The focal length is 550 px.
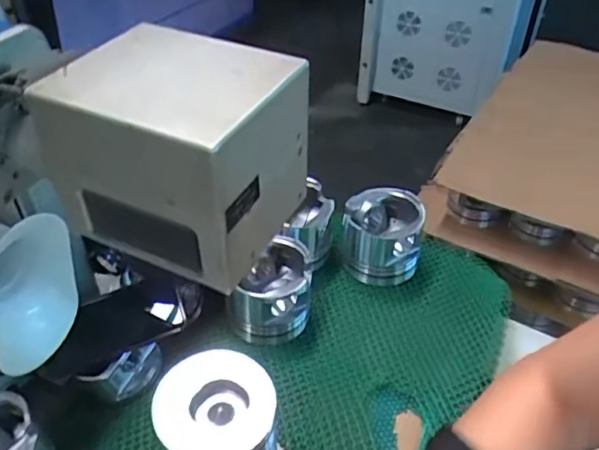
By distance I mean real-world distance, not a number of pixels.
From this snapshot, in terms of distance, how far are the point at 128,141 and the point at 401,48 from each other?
2711mm

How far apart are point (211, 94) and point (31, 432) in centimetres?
44.1

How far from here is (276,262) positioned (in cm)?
74.5

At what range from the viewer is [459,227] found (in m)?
1.175

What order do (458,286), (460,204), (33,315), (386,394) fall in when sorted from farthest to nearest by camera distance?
(460,204)
(458,286)
(386,394)
(33,315)

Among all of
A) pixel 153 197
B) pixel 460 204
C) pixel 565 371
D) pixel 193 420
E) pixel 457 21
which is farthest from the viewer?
pixel 457 21

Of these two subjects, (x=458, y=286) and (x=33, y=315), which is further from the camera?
(x=458, y=286)

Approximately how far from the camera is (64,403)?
657 millimetres

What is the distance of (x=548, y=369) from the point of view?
14.16 inches

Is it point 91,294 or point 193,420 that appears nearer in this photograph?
point 193,420

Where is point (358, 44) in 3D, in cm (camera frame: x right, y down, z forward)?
(29.3, -89.3, 275.2)

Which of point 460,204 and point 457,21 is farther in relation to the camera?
point 457,21

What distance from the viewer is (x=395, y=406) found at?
0.646 meters

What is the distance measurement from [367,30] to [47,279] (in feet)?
7.929

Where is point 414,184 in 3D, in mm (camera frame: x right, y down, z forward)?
(571, -200, 2755)

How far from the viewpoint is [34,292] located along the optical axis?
599mm

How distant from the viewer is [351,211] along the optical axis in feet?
2.642

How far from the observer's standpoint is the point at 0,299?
0.573 metres

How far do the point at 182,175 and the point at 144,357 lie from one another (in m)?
0.460

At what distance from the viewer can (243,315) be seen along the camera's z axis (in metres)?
0.706

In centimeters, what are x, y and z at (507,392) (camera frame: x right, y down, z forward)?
(14.1, 11.3, 37.6)

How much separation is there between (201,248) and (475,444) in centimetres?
22.8

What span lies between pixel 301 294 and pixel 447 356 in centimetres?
20.5
